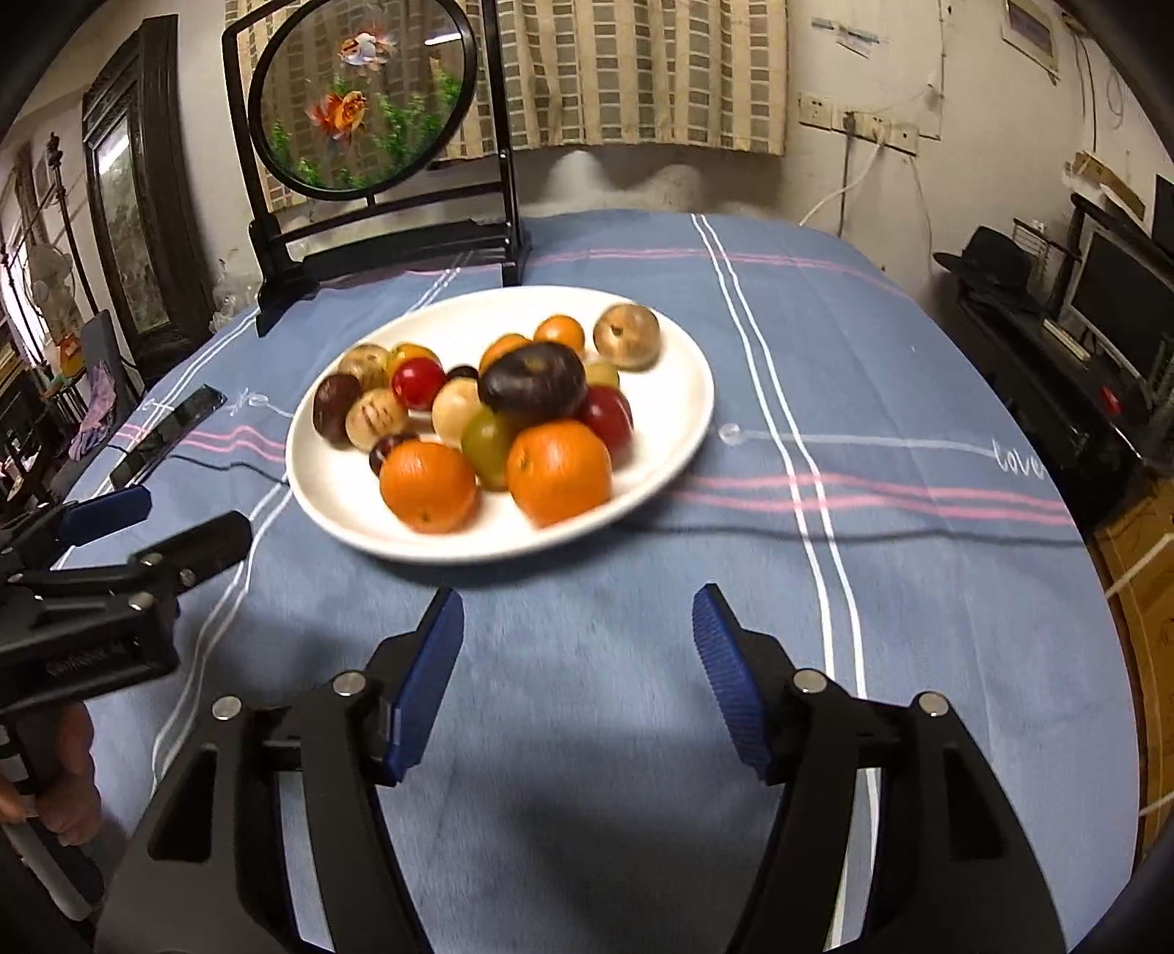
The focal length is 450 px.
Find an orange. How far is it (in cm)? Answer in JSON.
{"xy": [556, 465], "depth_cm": 17.7}
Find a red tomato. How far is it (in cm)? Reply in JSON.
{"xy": [417, 382], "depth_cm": 23.4}
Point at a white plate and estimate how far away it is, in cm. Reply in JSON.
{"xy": [336, 488], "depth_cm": 22.9}
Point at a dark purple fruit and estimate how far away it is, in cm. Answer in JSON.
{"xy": [336, 392], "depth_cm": 23.3}
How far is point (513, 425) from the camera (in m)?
0.190
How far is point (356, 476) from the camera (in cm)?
24.1
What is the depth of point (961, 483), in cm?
19.4
